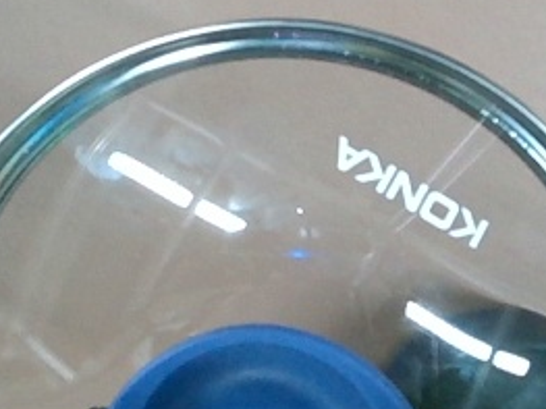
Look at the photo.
Of the surface at 532,127 and the surface at 150,156, which lies nearer to the camera? It looks like the surface at 532,127 is nearer.
what's the real distance the surface at 295,1 to the surface at 470,5 Somewhere around 98 millimeters.
closest to cam between the surface at 530,131 and the surface at 13,223? The surface at 530,131, it seems.
Quick one: depth of the surface at 449,370? The camera is 268 millimeters from the surface at 449,370.
Straight-line distance, the surface at 449,370 to the surface at 13,223? About 159 millimeters, straight-line.
I'm wondering how far the surface at 150,156 is from the surface at 530,131. About 173 millimeters apart.
